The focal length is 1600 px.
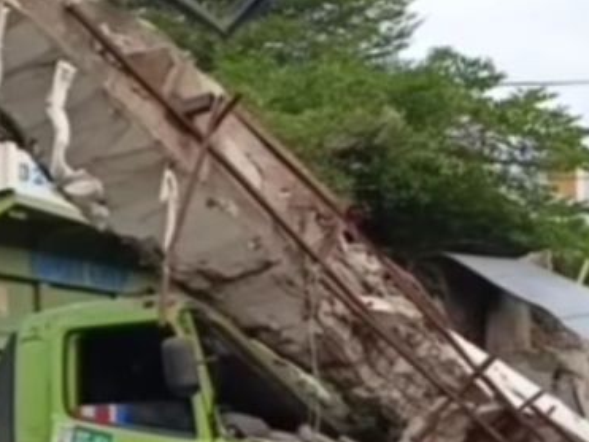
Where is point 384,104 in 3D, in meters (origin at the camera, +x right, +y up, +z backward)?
(0.87, 1.13, -15.75)

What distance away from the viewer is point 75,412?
28.9 ft

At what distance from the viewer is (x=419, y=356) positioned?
9.22m

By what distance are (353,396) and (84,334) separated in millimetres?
1577

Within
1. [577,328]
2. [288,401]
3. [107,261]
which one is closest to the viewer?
[288,401]

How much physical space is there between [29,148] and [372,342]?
2.59 metres

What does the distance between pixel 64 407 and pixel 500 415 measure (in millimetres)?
2583

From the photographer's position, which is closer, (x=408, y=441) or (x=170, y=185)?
(x=170, y=185)

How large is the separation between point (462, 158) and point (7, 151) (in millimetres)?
7833

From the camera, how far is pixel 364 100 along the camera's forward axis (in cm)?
1573

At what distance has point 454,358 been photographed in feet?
30.9

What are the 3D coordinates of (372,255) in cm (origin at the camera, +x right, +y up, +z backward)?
(44, -20, -927)

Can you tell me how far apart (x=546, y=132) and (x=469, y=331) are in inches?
101

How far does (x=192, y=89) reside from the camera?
26.1ft

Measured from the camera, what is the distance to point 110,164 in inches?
298

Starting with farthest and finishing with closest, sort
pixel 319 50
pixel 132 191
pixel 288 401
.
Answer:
1. pixel 319 50
2. pixel 288 401
3. pixel 132 191

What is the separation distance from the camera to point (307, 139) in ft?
49.4

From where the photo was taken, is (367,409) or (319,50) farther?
(319,50)

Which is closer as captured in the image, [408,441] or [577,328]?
[408,441]

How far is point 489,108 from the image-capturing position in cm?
1665

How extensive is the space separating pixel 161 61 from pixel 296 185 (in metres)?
1.25

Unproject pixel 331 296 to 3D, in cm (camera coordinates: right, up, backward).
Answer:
(20, -41, -880)

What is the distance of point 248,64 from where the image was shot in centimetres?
1700
